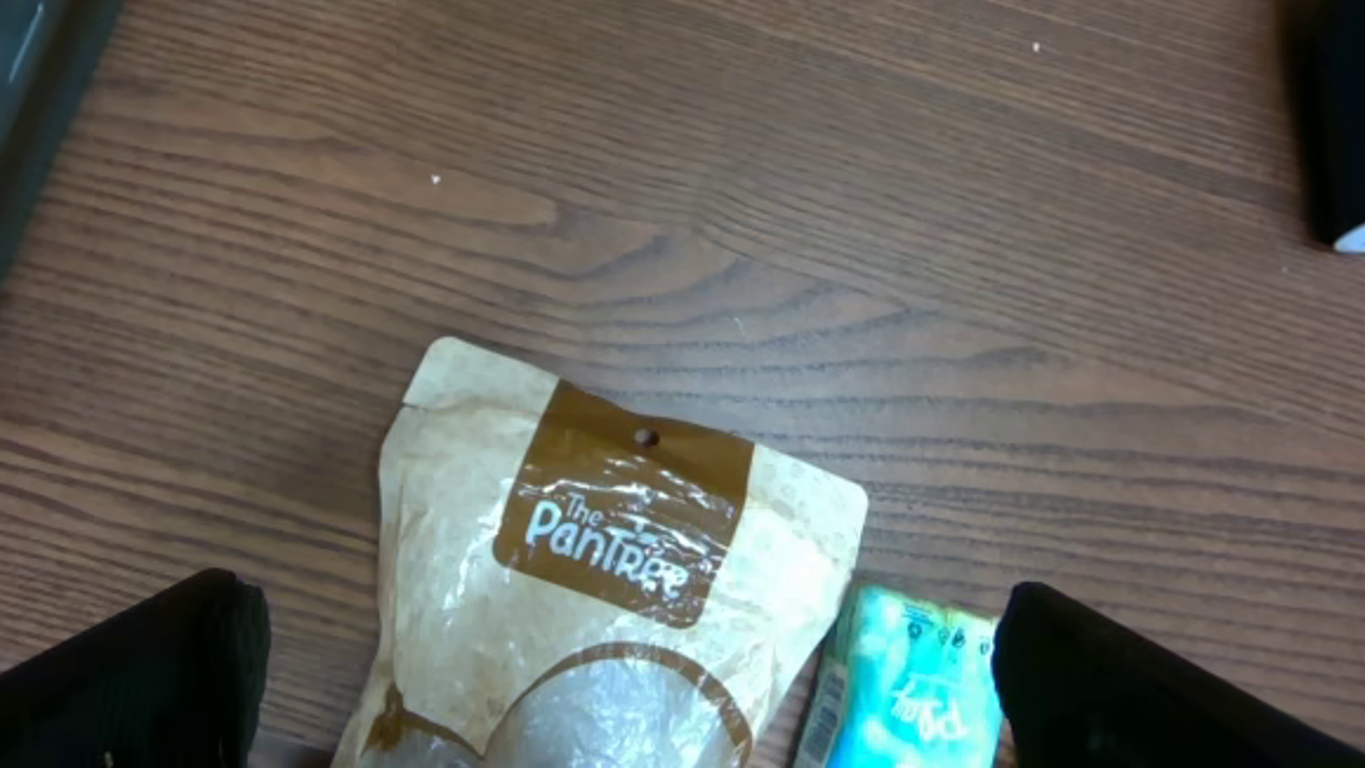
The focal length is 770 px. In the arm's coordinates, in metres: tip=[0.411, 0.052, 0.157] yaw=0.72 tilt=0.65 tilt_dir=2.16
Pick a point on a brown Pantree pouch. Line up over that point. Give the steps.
Brown Pantree pouch: pixel (618, 552)
Where the gripper would land: (574, 541)
Offset right in the picture ≈ 0.013 m
Offset up in the picture ≈ -0.003 m
Picture right, in the arm's axes = (cos(yaw), sin(yaw)) = (cos(0.72), sin(0.72)) = (0.752, 0.659)
Picture up, in the arm's axes = (-sin(yaw), cos(yaw)) = (-0.659, 0.752)
Move = offset right × picture right + offset up × picture up = 0.013 × (0.752, 0.659) + (-0.003) × (-0.659, 0.752) = (0.012, 0.006) m
New position = tip + move = (0.411, 0.052) + (0.012, 0.006) = (0.423, 0.058) m
Distance to move = √(0.012² + 0.006²) = 0.013 m
Lined up already (within 0.02 m)? 0.013 < 0.02, so yes
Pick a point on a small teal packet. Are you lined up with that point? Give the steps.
Small teal packet: pixel (908, 712)
Where the gripper would land: (574, 541)
Offset right in the picture ≈ 0.102 m
Offset up in the picture ≈ -0.051 m
Picture right, in the arm's axes = (cos(yaw), sin(yaw)) = (cos(0.72), sin(0.72)) = (0.752, 0.659)
Picture up, in the arm's axes = (-sin(yaw), cos(yaw)) = (-0.659, 0.752)
Move = offset right × picture right + offset up × picture up = 0.102 × (0.752, 0.659) + (-0.051) × (-0.659, 0.752) = (0.110, 0.029) m
New position = tip + move = (0.411, 0.052) + (0.110, 0.029) = (0.521, 0.081) m
Distance to move = √(0.110² + 0.029²) = 0.114 m
Lined up (within 0.02 m)? 0.114 ≥ 0.02, so no
